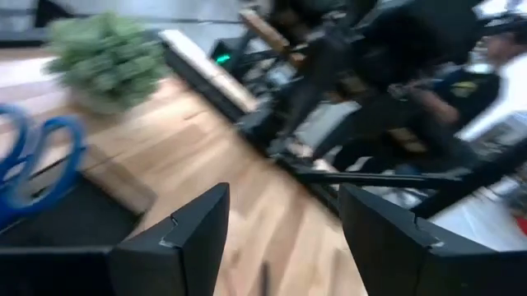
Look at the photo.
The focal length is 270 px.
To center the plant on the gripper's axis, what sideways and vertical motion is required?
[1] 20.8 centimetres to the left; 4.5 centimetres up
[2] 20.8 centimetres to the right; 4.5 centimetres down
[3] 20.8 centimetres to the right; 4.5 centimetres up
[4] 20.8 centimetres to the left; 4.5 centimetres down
[1]

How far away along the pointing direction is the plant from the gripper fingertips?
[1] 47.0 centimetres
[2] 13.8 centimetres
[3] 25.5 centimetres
[3]

